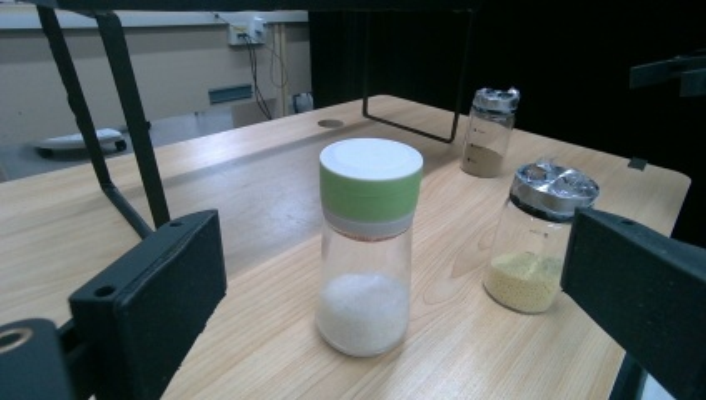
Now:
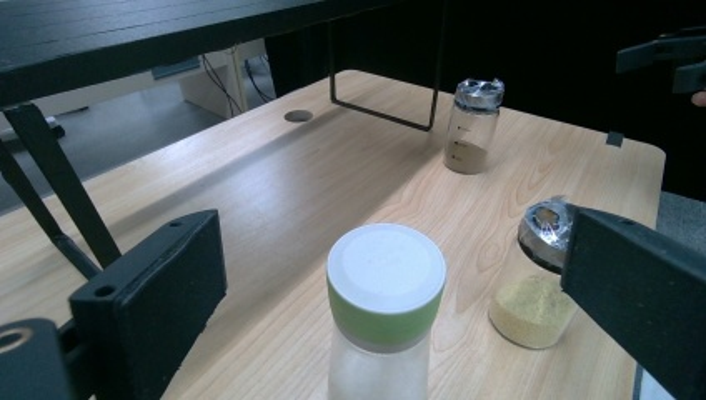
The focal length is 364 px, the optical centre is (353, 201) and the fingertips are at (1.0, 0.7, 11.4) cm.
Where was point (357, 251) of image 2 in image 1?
[347, 148]
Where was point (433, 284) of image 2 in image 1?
[411, 165]
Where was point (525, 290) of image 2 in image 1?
[519, 258]
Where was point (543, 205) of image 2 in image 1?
[535, 164]
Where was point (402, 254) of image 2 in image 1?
[387, 152]
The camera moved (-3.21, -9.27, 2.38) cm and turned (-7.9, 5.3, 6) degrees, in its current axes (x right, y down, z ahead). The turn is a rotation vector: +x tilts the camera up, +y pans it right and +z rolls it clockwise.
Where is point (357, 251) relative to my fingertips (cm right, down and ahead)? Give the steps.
Same point in image 1: (347, 148)
Lens distortion: small
Without the rotation = (347, 148) rotated by (7.9, -5.3, -6) degrees = (304, 98)
Shift in y = 98 - 251 = -153 px
Pixels from centre = 98 - 201 = -103 px
Depth = (focal length * move down - pixels from centre * move ahead) / shift = (364 * (-9.27) - (-103) * 2.38) / (-153) = (-3374.28 - (-245.14)) / (-153) = -3129.14 / (-153) = 20.5 cm
Right of the camera = (x - centre x) * depth / focal length = (357 - 353) * 20.5 / 364 = 0.2 cm
Down from the camera = (y - centre y) * depth / focal length = (251 - 201) * 20.5 / 364 = 2.8 cm
From the fingertips = (right, down, depth) - fingertips = (0.2, 2.8, 20.5) - (1.0, 0.7, 11.4) = (-0.8, 2.1, 9.1) cm
If I closed now, would that point be between the fingertips? no
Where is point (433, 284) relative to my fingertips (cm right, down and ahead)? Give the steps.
Same point in image 1: (411, 165)
Lens distortion: small
Without the rotation = (411, 165) rotated by (7.9, -5.3, -6) degrees = (371, 110)
Shift in y = 110 - 284 = -174 px
Pixels from centre = 110 - 201 = -91 px
Depth = (focal length * move down - pixels from centre * move ahead) / shift = (364 * (-9.27) - (-91) * 2.38) / (-174) = (-3374.28 - (-216.58)) / (-174) = -3157.7 / (-174) = 18.1 cm
Right of the camera = (x - centre x) * depth / focal length = (433 - 353) * 18.1 / 364 = 4.0 cm
Down from the camera = (y - centre y) * depth / focal length = (284 - 201) * 18.1 / 364 = 4.1 cm
From the fingertips = (right, down, depth) - fingertips = (4.0, 4.1, 18.1) - (1.0, 0.7, 11.4) = (3.0, 3.4, 6.7) cm
If I closed now, would that point be between the fingertips? no
